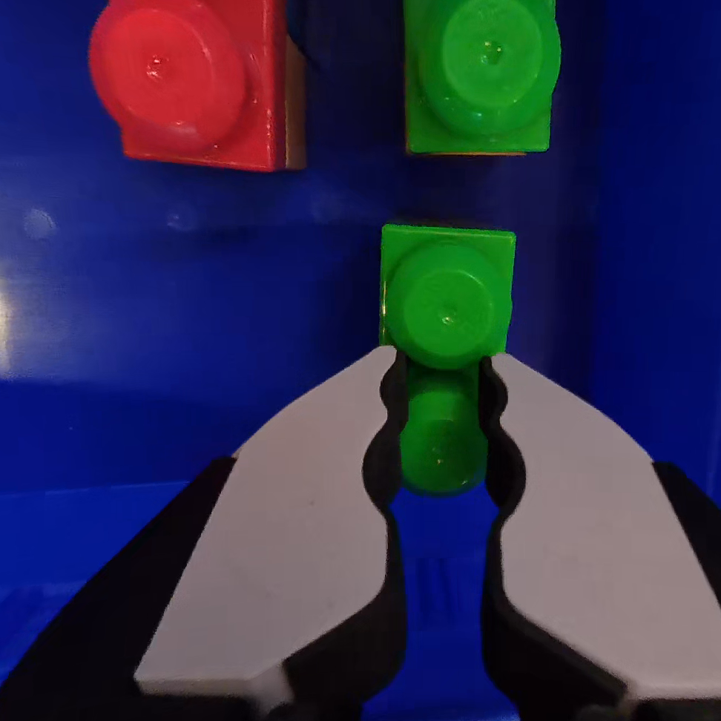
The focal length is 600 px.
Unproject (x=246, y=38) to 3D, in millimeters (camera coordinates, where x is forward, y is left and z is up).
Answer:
(129, 21, 64)

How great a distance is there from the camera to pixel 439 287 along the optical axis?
122 mm

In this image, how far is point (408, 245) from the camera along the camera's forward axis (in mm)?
134

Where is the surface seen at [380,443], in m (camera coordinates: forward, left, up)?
(0.100, -0.004, -0.014)

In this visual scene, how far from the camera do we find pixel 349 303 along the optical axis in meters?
0.202

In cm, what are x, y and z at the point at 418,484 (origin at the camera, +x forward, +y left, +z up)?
(13.3, -1.5, -2.8)

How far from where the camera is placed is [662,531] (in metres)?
0.076

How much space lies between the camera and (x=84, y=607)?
7.6 centimetres

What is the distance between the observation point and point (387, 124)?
18.5cm

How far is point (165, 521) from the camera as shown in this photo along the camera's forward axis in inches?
3.43

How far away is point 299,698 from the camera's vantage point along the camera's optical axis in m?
0.066

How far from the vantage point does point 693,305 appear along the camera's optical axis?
13.6 cm
